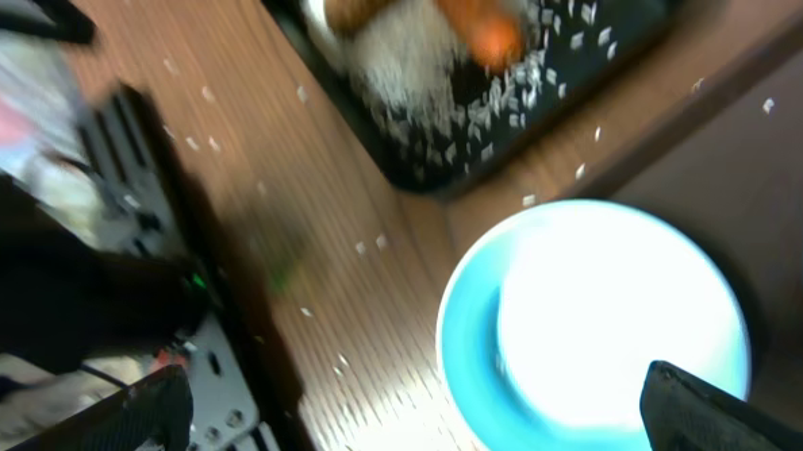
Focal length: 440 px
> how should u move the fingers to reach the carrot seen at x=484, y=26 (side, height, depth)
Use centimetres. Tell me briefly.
3.4 cm to the right, 7.9 cm up and 19.2 cm forward in the gripper frame.
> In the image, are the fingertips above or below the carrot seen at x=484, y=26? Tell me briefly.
In the image, the fingertips are below the carrot seen at x=484, y=26.
